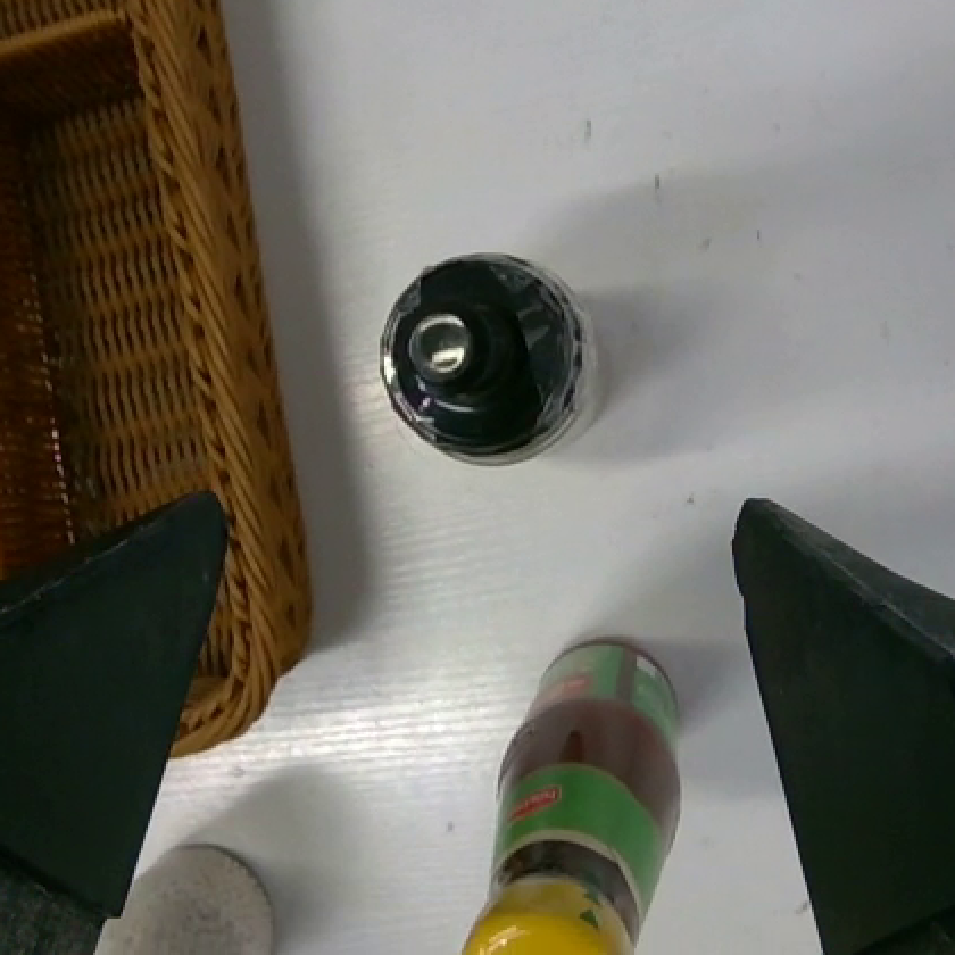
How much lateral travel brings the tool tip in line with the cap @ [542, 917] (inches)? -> Should be 0.5in to the right.
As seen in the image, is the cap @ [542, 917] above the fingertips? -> No.
